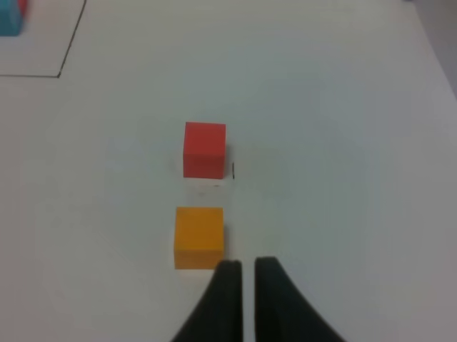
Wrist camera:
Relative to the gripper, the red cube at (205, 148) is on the left.
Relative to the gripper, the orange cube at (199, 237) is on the left.
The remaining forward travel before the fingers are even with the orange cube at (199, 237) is 20.7 centimeters.
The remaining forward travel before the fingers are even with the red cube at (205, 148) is 28.9 centimeters.
